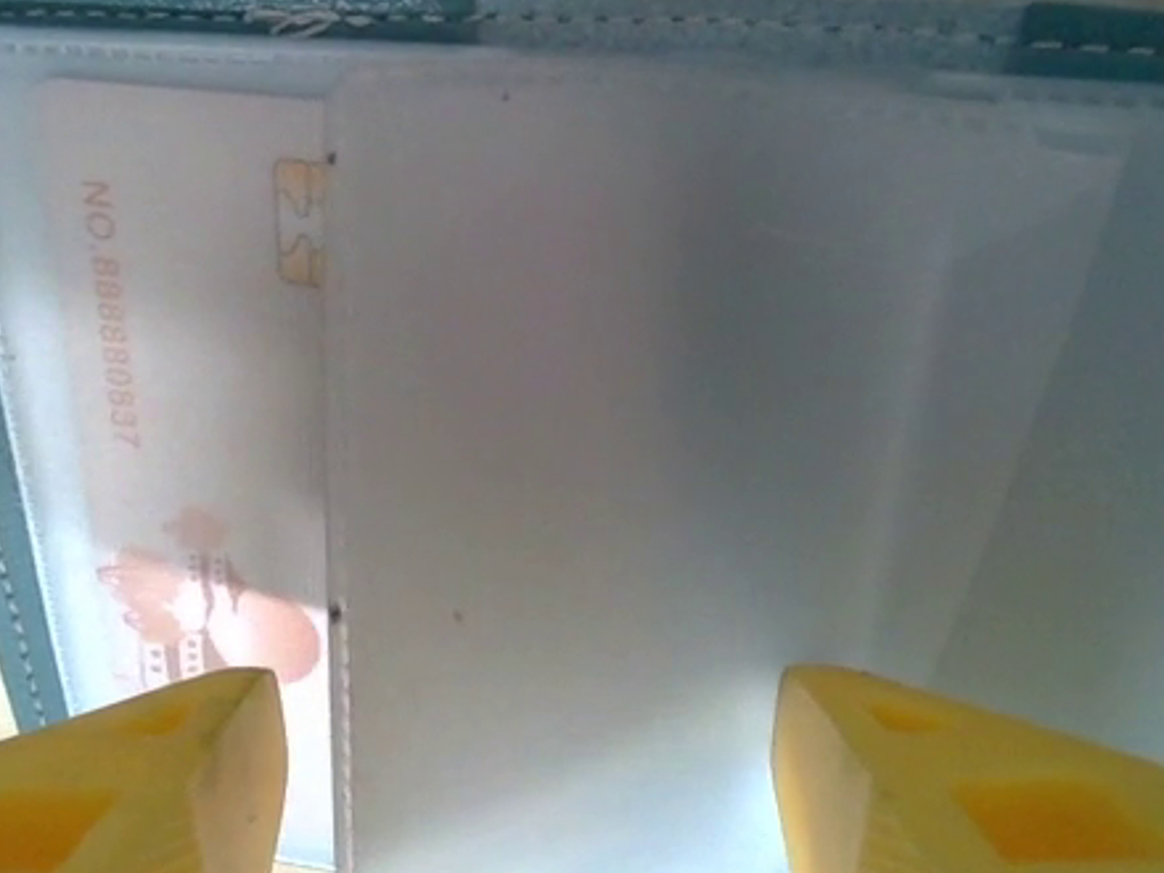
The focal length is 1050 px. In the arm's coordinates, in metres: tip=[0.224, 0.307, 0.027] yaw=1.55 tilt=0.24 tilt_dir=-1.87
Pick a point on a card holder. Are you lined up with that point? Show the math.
Card holder: at (543, 363)
Going straight down, the gripper lands at: (555, 636)
Gap right in the image ≈ -0.001 m
Gap up in the image ≈ 0.029 m
Image right, in the arm's axes = (cos(yaw), sin(yaw)) = (cos(1.55), sin(1.55)) = (0.021, 1.000)
Image up, in the arm's axes = (-sin(yaw), cos(yaw)) = (-1.000, 0.021)
Move = gap right * image right + gap up * image up = -0.001 * (0.021, 1.000) + 0.029 * (-1.000, 0.021) = (-0.029, 0.000) m
Goal = tip + move = (0.224, 0.307) + (-0.029, 0.000) = (0.195, 0.307) m
Distance to move = sqrt((-0.029)^2 + 0.000^2) = 0.029 m
Lined up (within 0.02 m)? 0.029 >= 0.02, so no
